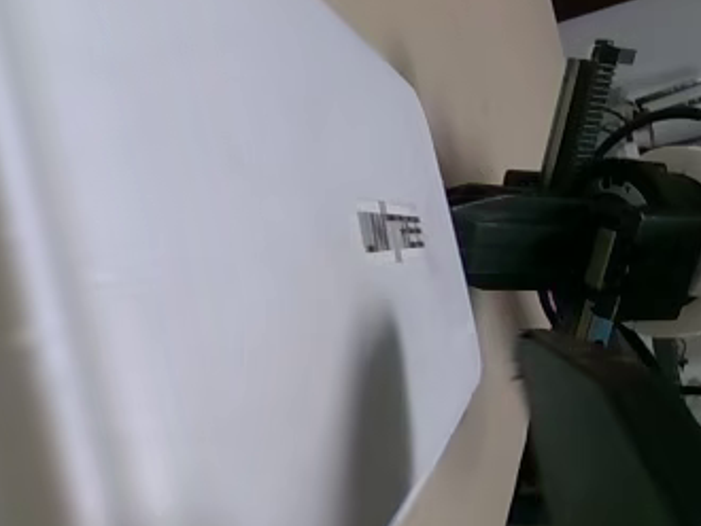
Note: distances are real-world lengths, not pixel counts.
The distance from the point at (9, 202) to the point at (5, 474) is 2.2 cm.
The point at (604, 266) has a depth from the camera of 27.4 cm.
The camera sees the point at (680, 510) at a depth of 8.6 cm.
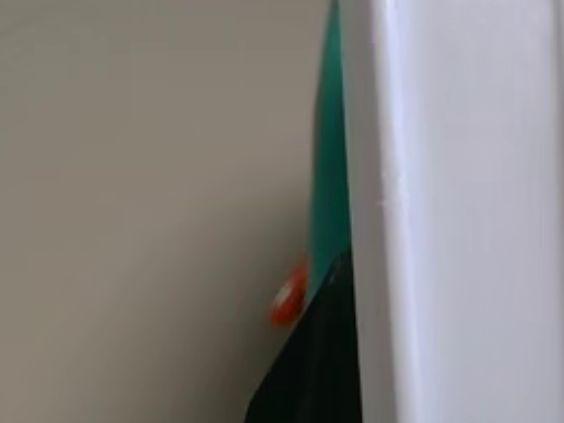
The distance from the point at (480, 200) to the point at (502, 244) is 0.4 cm.
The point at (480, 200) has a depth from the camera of 7.0 cm.
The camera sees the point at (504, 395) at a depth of 6.9 cm.
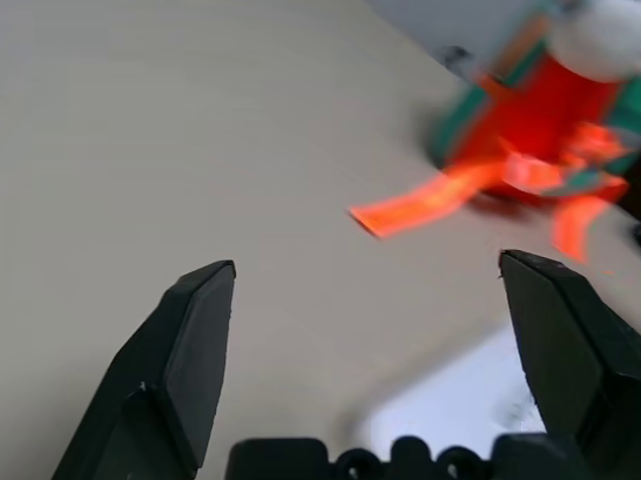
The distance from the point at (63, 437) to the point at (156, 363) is 11.8 cm.
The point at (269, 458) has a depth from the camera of 6.3 cm.
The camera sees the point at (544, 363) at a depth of 9.6 cm.
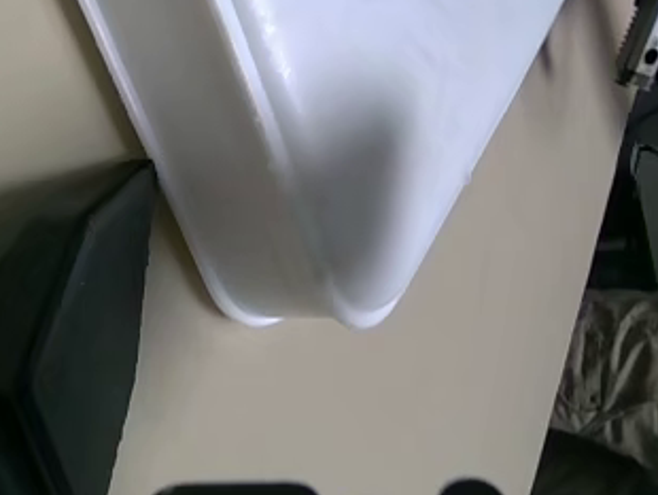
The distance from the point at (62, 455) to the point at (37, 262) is 2.1 cm.
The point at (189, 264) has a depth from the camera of 13.5 cm.
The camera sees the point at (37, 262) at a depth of 9.3 cm.
